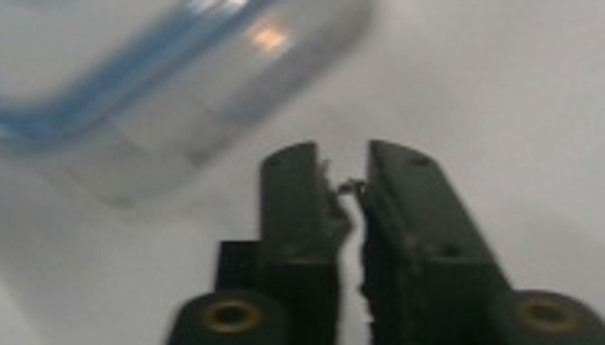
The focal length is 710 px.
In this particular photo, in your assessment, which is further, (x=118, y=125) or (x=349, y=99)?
(x=349, y=99)

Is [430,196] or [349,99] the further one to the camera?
[349,99]

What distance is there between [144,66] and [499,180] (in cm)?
7.5

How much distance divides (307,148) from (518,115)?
0.181ft

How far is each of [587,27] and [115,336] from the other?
0.116m

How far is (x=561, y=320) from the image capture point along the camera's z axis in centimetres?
7.1

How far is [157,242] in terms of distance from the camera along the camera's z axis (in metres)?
0.143

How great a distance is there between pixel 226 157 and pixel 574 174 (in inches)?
2.74

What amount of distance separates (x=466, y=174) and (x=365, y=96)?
0.088 ft

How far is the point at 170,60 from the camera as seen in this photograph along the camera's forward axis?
0.330 ft

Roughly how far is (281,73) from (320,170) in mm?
58

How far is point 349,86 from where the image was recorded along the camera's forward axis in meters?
0.152

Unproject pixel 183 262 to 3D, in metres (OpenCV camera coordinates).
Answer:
(-0.024, 0.018, 0.140)

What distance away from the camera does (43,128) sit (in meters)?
0.096

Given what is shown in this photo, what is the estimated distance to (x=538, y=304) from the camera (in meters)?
0.073

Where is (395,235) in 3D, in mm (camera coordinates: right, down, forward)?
(11, 7, 83)

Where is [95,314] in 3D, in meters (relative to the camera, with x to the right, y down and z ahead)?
(-0.041, 0.028, 0.138)

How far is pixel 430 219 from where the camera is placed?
84 millimetres

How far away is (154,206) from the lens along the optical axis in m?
0.146

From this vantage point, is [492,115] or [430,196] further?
[492,115]

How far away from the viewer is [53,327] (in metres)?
0.138
